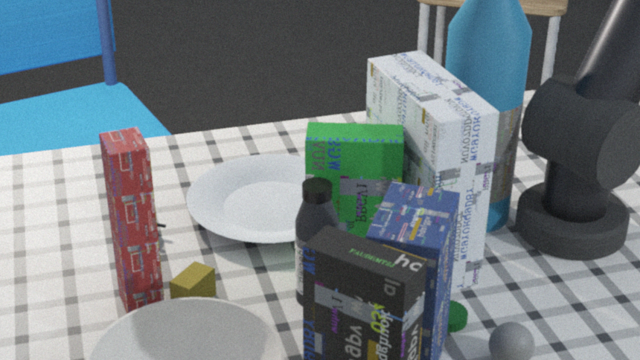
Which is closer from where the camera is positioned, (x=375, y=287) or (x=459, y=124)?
(x=375, y=287)

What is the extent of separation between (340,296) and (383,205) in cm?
9.6

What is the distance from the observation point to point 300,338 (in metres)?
0.935

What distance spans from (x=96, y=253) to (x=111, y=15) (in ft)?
4.096

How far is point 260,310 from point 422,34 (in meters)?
2.024

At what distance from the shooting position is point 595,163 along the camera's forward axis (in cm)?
97.6

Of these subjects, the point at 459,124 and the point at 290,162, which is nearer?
the point at 459,124

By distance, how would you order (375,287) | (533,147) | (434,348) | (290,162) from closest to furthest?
1. (375,287)
2. (434,348)
3. (533,147)
4. (290,162)

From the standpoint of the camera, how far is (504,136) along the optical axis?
3.401 feet

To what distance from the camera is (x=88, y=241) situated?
107.8cm

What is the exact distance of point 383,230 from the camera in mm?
798

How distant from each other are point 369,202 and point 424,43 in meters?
1.997

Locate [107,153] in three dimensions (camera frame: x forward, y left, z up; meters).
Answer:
(0.867, 0.193, 0.024)

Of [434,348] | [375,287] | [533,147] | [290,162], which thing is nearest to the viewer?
[375,287]

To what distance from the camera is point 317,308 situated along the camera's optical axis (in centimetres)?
80.4

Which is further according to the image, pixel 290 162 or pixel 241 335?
pixel 290 162

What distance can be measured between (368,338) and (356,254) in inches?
2.87

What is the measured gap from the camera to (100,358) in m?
0.855

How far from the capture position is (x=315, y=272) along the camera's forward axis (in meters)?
0.786

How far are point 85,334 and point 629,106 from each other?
23.46 inches

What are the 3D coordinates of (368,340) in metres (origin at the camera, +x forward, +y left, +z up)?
(0.787, -0.040, -0.132)

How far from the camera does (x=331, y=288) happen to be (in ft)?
2.572

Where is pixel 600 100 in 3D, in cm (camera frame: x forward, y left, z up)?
(99.2, -29.1, 8.2)
